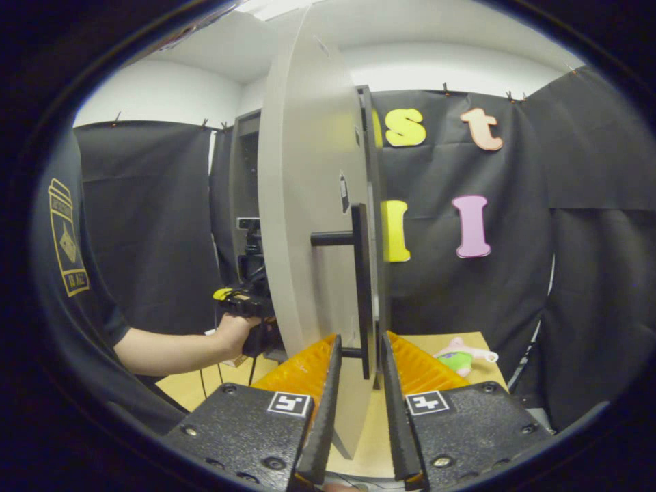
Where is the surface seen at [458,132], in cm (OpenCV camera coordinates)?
(57.2, -60.2, 74.9)

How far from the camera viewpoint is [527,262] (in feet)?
2.27

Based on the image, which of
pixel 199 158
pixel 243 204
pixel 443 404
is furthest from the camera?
pixel 199 158

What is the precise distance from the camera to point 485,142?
70.8 cm

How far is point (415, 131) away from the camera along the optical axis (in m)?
0.83

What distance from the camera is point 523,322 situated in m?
0.71

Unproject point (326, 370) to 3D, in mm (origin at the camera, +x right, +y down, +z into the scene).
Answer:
(-3, 70, 93)

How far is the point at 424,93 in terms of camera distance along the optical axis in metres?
0.77

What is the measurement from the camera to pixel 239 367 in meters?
0.68

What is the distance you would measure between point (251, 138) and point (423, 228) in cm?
76.4

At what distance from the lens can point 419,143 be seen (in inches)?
32.68

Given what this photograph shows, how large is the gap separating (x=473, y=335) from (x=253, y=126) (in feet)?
3.78

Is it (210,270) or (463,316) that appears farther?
(210,270)

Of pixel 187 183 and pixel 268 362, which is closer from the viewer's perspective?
pixel 268 362

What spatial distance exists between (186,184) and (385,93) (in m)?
1.22

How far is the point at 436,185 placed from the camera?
82.6 centimetres

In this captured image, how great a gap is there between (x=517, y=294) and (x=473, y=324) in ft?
0.91

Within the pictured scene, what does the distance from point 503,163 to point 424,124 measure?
0.43 meters

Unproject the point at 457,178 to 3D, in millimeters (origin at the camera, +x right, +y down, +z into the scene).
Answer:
(548, -338, 788)

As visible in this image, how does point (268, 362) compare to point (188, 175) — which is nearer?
point (268, 362)

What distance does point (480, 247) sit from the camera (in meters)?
0.78

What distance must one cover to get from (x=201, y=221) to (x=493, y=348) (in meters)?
1.81

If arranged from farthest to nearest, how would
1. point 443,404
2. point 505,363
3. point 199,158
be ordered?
1. point 199,158
2. point 505,363
3. point 443,404
